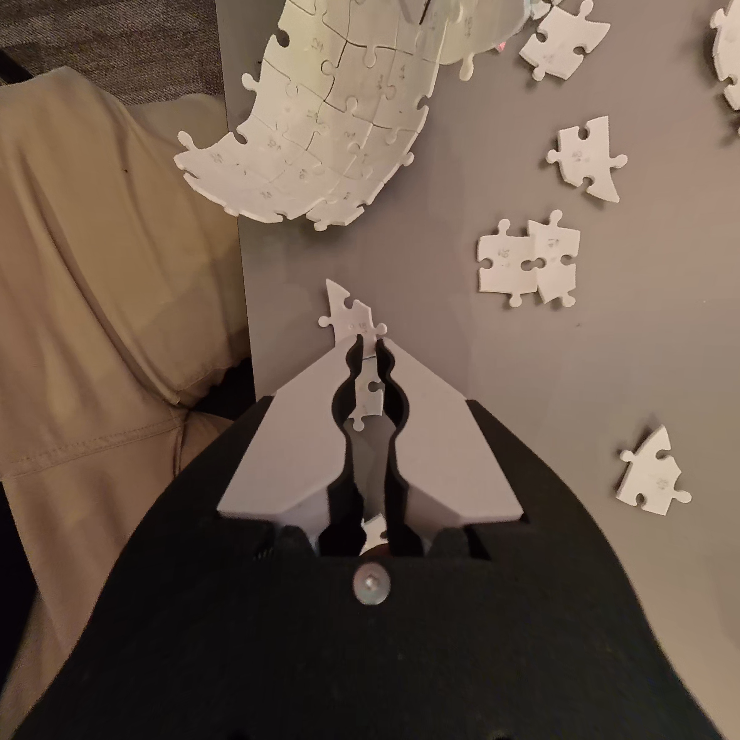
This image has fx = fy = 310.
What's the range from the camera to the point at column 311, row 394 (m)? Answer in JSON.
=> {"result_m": 0.096}
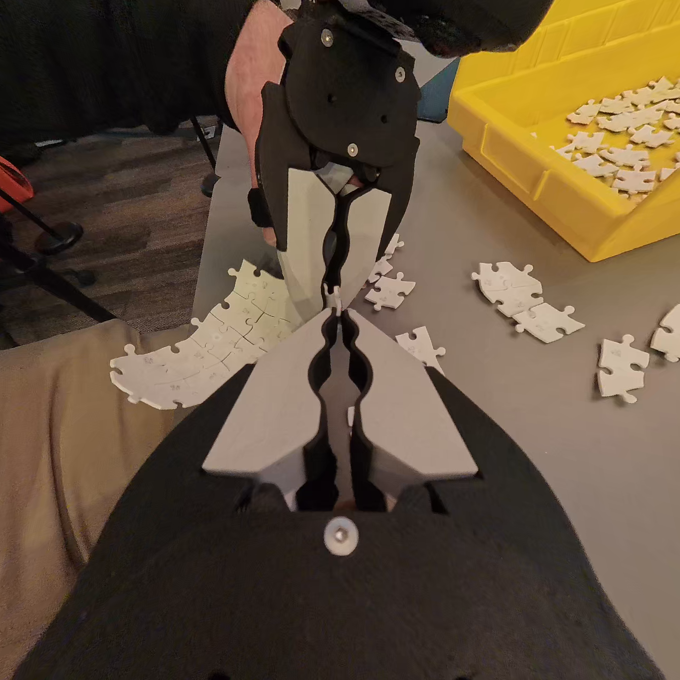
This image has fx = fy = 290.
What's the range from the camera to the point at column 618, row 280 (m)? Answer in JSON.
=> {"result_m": 0.203}
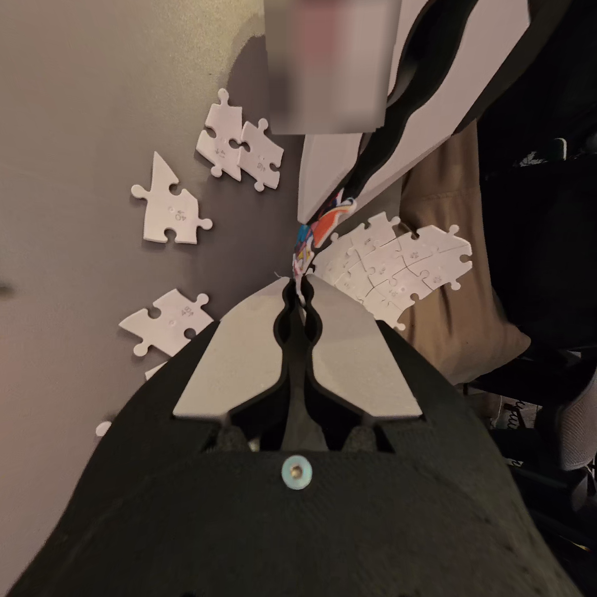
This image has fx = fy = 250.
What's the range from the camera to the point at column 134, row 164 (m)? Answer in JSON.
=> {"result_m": 0.116}
